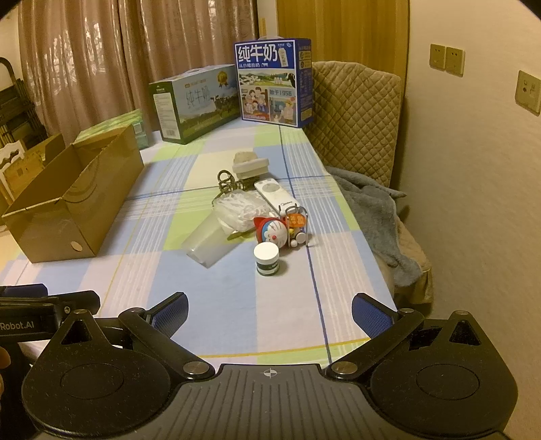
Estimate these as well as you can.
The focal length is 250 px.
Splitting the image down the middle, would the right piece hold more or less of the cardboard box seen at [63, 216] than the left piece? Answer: less
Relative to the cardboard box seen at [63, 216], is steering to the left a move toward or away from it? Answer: toward
